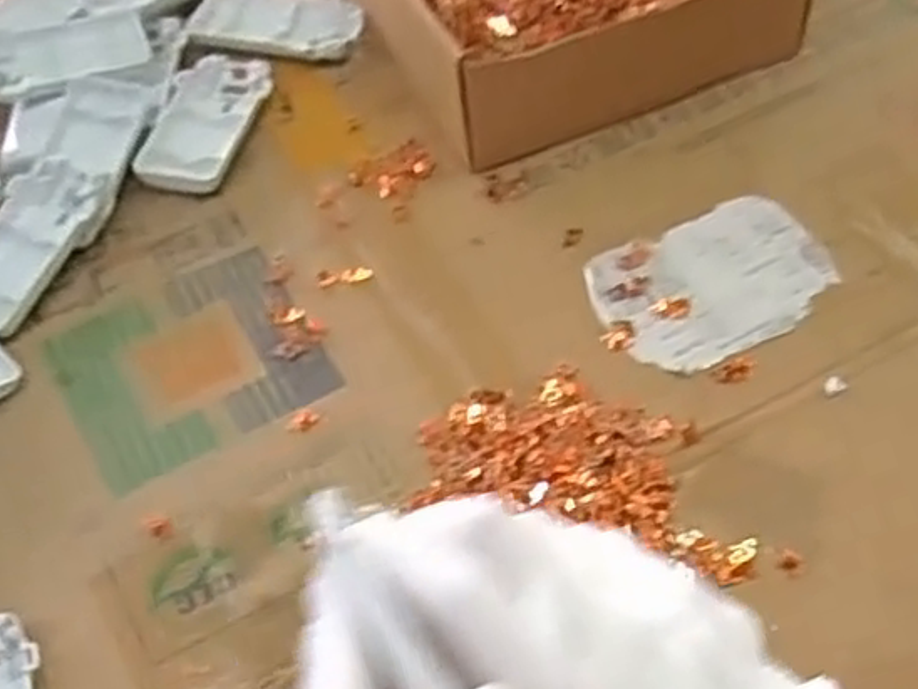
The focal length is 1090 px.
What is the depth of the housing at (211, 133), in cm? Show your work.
Opposite edges: (236, 58), (169, 193)
Actual size ≈ 8.1 cm
Size in pixels = √((236 - 169)² + (193 - 58)²) = 151 px
Depth = focal length · actual size / size in pixels = 1090 · 8.1 / 151 = 58.5 cm
